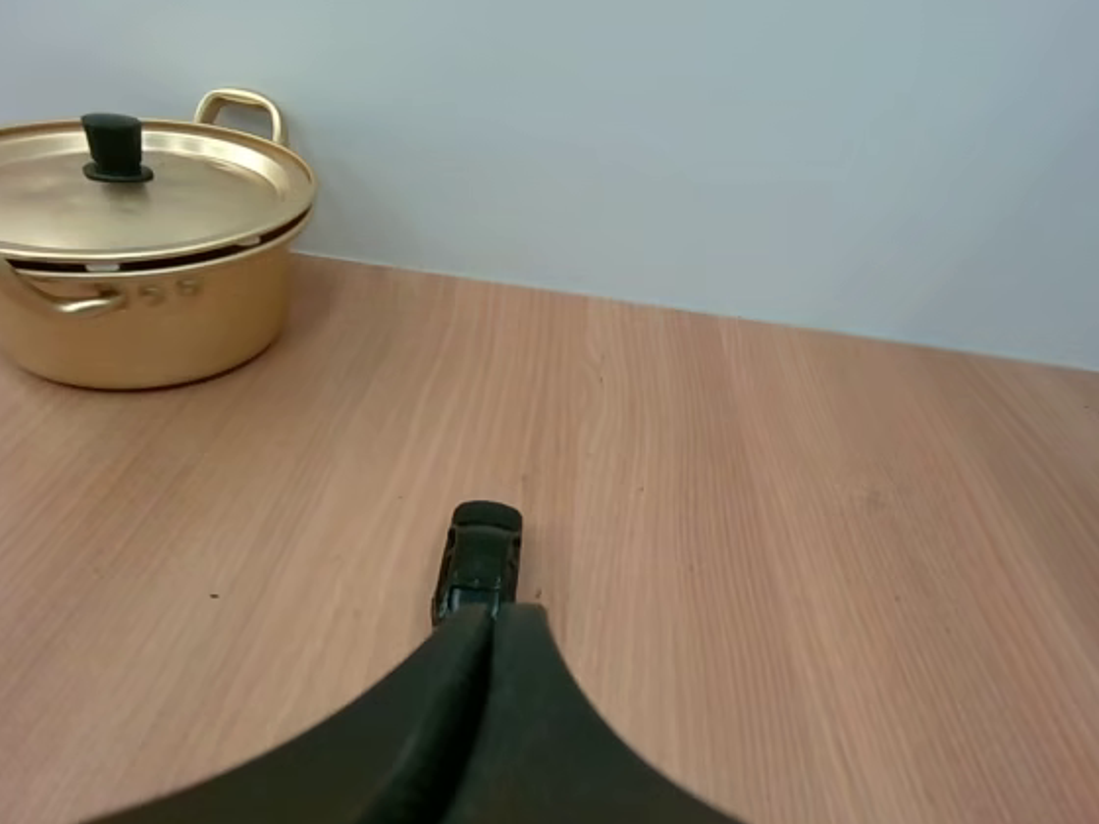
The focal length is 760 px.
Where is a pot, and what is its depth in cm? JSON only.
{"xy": [120, 244], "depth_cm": 29.7}
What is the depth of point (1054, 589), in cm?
32.9
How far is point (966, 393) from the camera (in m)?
0.46
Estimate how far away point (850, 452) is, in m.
0.39
